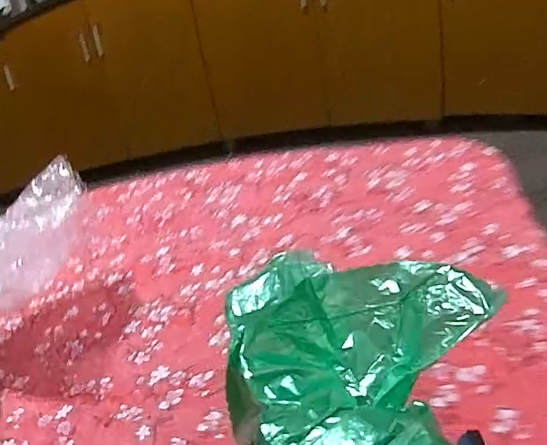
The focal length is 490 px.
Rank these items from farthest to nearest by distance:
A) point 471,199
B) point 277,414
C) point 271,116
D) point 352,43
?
point 271,116, point 352,43, point 471,199, point 277,414

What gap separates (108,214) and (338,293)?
35.8 centimetres

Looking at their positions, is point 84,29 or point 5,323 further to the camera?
point 84,29

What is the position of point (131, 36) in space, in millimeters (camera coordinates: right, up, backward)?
(-501, 647, -1542)

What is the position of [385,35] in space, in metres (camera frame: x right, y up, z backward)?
(0.321, 0.601, -1.429)

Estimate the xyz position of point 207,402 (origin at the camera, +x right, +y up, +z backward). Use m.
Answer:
(-0.034, -0.085, -0.222)

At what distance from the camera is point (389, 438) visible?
0.281ft

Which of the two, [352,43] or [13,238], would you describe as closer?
[13,238]

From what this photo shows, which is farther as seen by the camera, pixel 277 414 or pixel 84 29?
pixel 84 29

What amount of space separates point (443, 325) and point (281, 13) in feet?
4.94

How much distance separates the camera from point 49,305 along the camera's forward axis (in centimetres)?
33.0

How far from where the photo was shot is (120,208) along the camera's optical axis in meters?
0.43

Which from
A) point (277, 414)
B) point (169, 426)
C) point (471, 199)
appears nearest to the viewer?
point (277, 414)

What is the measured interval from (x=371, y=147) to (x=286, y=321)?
12.83 inches

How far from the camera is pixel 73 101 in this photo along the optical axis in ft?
5.58

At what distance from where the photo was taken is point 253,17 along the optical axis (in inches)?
57.64

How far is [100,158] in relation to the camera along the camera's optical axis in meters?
1.82

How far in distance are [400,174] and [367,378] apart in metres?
0.28

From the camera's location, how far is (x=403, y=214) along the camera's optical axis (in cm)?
32.0

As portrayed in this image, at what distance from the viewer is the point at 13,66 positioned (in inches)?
64.31

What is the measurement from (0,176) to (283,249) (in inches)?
80.25

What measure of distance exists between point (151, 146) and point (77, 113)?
1.086ft

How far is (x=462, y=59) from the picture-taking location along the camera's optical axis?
4.661 feet
